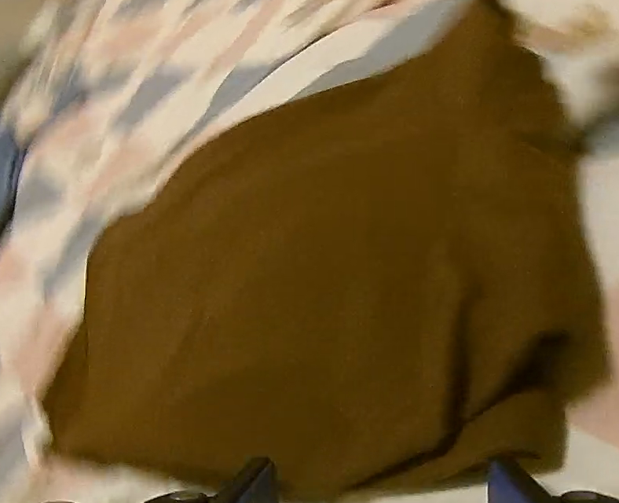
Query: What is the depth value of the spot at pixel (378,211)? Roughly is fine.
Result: approx. 27 cm
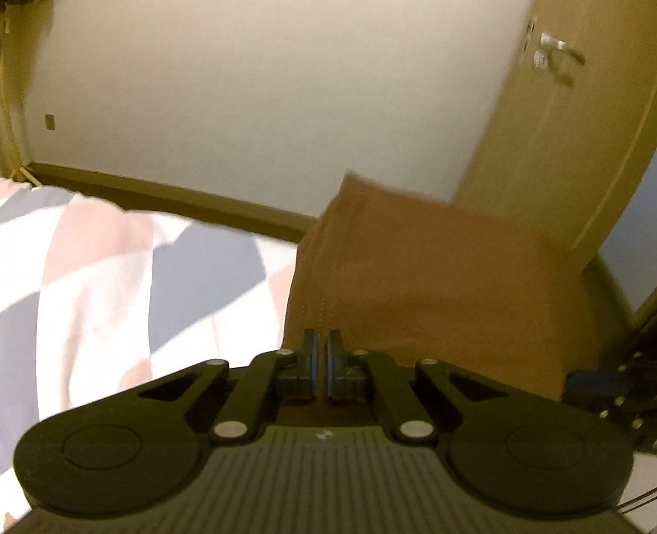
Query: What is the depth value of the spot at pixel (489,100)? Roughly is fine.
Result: approx. 95 cm
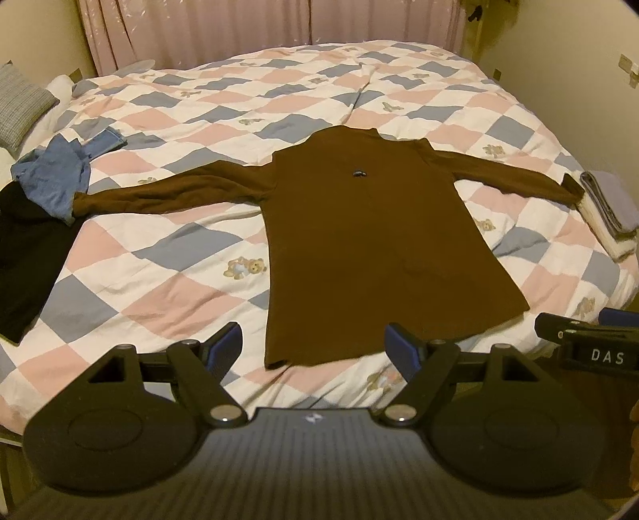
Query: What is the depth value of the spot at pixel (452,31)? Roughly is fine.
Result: approx. 156 cm
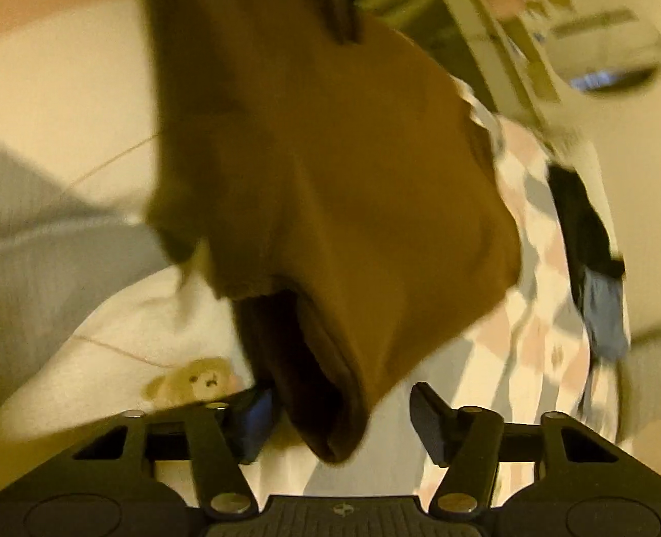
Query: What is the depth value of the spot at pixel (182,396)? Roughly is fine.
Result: approx. 11 cm
